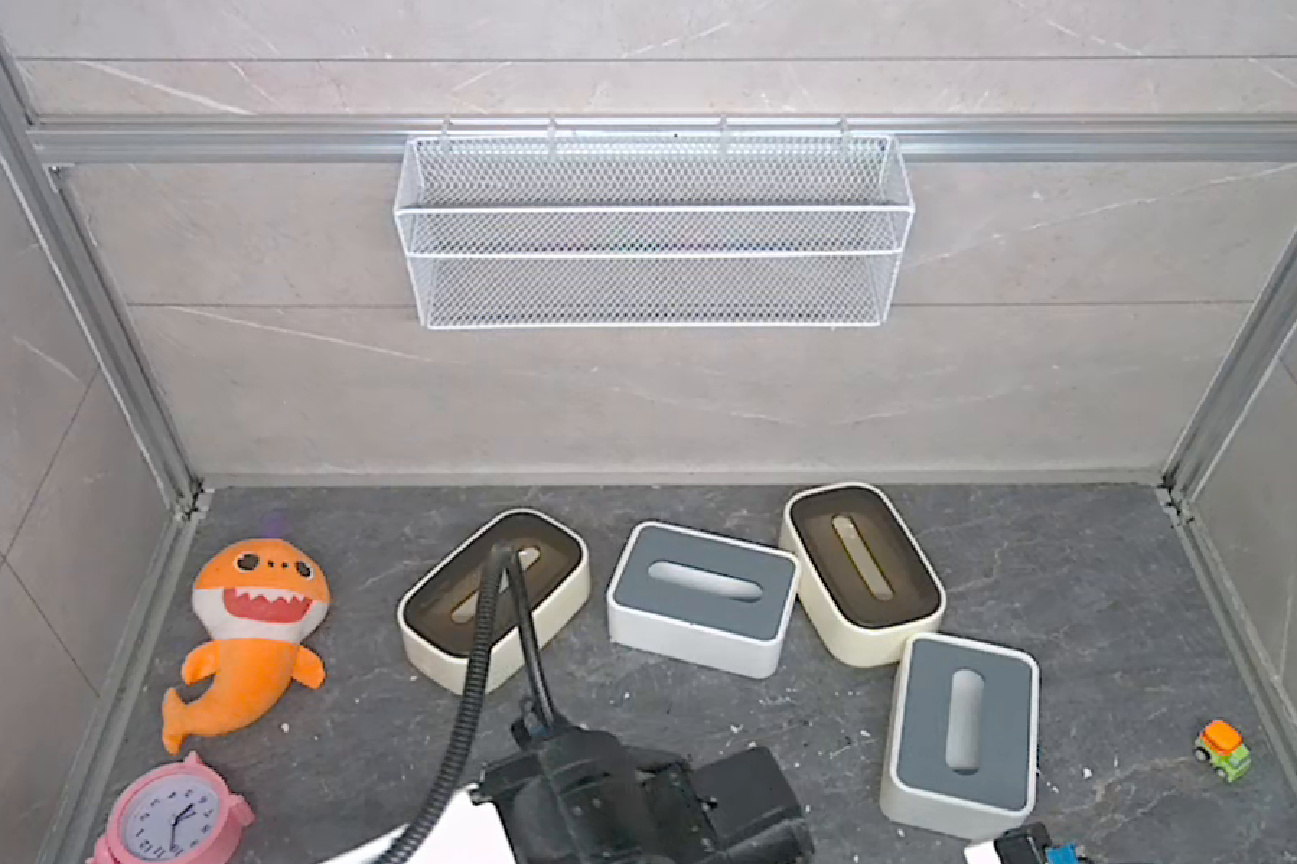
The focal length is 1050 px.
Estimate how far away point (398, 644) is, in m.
1.04
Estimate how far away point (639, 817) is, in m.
0.45
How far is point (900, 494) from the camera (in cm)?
122.5
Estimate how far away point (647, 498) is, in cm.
122.2
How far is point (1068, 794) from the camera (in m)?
0.98
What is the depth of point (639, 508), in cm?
121.2
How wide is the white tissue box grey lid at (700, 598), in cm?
18.9
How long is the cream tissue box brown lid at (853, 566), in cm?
21.7
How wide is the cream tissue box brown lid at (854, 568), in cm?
14.6
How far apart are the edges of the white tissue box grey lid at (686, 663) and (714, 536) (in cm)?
14.2
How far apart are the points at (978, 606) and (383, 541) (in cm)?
65.6
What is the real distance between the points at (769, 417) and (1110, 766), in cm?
51.3
